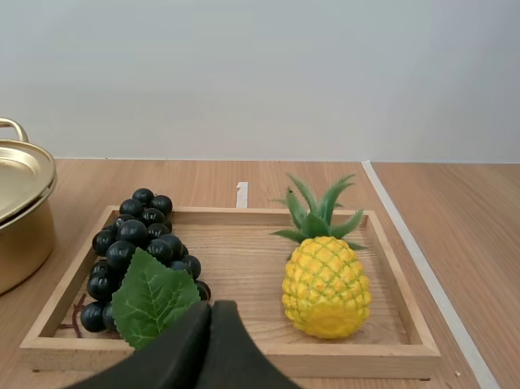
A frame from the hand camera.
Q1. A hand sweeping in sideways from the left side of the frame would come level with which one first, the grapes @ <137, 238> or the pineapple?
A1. the grapes

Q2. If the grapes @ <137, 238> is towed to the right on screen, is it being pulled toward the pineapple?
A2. yes

